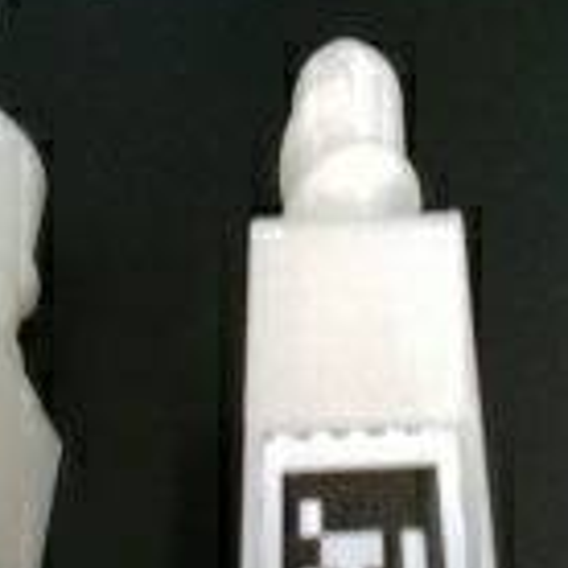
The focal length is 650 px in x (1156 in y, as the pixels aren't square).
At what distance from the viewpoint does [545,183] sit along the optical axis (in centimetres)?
12.7

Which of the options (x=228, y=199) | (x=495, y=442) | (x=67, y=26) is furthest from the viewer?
(x=67, y=26)

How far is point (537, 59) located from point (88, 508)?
0.10m

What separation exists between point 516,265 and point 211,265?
0.06 m

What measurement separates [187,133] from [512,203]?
6.8cm

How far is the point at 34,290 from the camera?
0.12 m

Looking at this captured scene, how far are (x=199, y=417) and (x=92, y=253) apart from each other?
0.03 m

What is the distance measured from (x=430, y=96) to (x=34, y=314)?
0.08 metres

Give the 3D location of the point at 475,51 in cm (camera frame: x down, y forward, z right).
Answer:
(-2.8, 14.0, 4.2)

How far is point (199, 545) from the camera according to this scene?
111 mm

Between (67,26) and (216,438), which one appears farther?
(67,26)

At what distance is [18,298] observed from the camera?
0.362ft

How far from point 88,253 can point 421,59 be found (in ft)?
0.24

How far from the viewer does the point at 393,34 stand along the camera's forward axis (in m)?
0.14

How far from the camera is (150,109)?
0.474ft

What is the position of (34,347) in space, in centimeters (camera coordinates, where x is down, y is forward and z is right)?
(0.7, 12.8, -4.8)

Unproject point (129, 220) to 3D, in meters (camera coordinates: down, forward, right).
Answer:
(-0.007, 0.135, -0.031)

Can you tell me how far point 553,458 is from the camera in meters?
0.11

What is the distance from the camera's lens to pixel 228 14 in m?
0.15

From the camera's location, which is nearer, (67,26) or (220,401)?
(220,401)

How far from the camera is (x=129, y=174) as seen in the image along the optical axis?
13.9 centimetres

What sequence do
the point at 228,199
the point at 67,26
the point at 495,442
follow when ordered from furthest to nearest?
the point at 67,26
the point at 228,199
the point at 495,442

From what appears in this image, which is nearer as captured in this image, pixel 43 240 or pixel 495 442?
pixel 495 442
